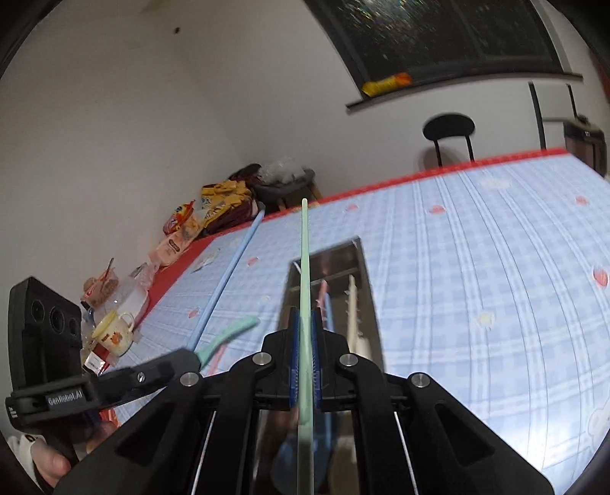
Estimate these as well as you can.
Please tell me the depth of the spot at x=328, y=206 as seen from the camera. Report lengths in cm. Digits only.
53.3
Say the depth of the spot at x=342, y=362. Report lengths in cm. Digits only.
7.8
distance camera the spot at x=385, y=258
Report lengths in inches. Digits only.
11.6
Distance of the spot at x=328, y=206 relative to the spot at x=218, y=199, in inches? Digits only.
30.2
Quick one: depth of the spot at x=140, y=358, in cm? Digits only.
36.3
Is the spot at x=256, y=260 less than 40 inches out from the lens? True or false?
true
